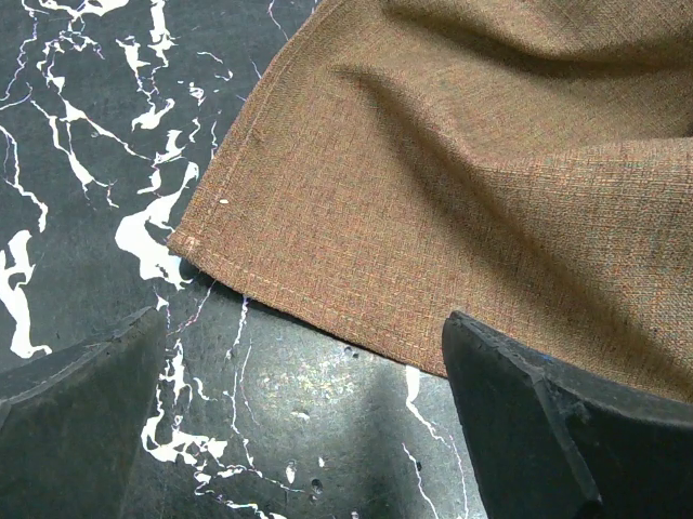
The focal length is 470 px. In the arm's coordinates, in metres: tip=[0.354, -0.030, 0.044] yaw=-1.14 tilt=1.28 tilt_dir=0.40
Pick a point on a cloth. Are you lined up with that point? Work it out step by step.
Cloth: at (370, 213)
Going straight down, the gripper lands at: (293, 344)
Offset right in the picture ≈ 0.034 m
Offset up in the picture ≈ 0.059 m
Picture right, in the arm's axes = (cos(yaw), sin(yaw)) = (cos(-1.14), sin(-1.14)) = (0.418, -0.909)
Picture up, in the arm's axes = (-sin(yaw), cos(yaw)) = (0.909, 0.418)
Move = offset right × picture right + offset up × picture up = 0.034 × (0.418, -0.909) + 0.059 × (0.909, 0.418) = (0.068, -0.006) m
Goal = tip + move = (0.354, -0.030) + (0.068, -0.006) = (0.422, -0.036) m
Distance to move = √(0.068² + (-0.006)²) = 0.068 m
Lined up (within 0.02 m)? 0.068 ≥ 0.02, so no
